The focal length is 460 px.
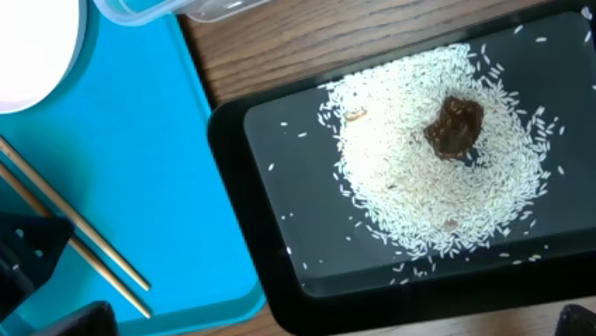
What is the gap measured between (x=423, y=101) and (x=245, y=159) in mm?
140

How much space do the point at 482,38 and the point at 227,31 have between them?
0.181 m

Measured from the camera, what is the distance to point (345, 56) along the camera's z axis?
32.1cm

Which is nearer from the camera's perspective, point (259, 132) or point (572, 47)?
point (572, 47)

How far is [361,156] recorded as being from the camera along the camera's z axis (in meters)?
0.332

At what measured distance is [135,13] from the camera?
9.96 inches

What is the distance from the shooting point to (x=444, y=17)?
0.295m

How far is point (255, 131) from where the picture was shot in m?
0.351

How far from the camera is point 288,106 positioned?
33.8cm

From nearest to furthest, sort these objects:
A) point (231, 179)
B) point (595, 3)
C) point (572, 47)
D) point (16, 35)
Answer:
point (595, 3) < point (572, 47) < point (231, 179) < point (16, 35)

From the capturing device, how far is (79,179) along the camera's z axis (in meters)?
0.412

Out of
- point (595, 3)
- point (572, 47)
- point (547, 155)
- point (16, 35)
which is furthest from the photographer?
point (16, 35)

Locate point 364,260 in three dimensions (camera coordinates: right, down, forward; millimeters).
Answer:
(53, 73, 357)

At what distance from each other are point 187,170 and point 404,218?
0.177 metres

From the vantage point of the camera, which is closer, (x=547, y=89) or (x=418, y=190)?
(x=547, y=89)

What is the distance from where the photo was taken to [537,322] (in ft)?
1.089

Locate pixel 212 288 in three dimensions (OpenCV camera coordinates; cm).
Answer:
(-7.3, 10.5, 40.5)

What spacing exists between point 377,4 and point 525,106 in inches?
4.73

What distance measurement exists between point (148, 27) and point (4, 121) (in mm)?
169

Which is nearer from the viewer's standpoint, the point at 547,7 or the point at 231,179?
the point at 547,7

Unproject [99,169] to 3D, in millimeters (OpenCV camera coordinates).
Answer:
(-169, 1, 403)

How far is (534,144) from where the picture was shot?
11.67 inches

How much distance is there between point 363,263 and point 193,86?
7.48 inches
